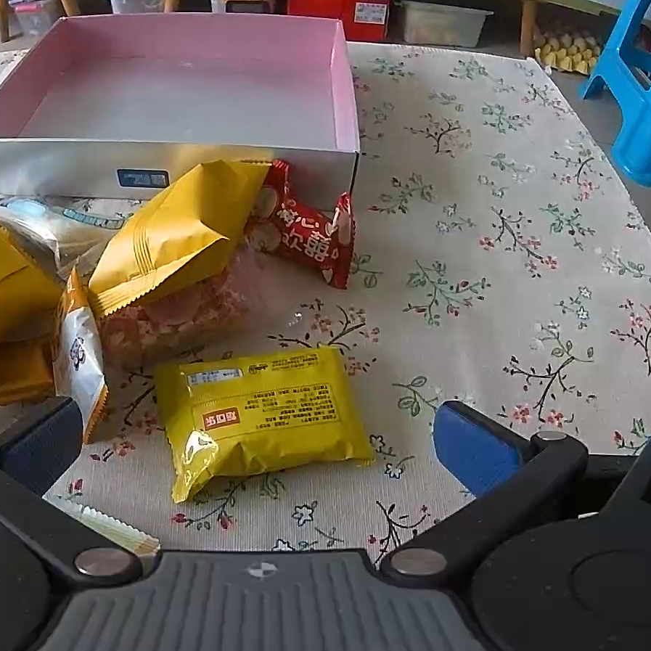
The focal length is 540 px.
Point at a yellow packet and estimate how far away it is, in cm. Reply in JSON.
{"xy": [252, 415], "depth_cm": 21.5}
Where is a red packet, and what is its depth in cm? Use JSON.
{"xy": [288, 228], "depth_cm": 28.3}
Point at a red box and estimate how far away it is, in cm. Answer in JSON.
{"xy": [364, 15], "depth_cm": 110.0}
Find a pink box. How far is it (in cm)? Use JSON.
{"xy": [115, 104], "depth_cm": 40.4}
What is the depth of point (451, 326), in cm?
27.5
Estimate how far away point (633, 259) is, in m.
0.310
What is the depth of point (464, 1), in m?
1.080
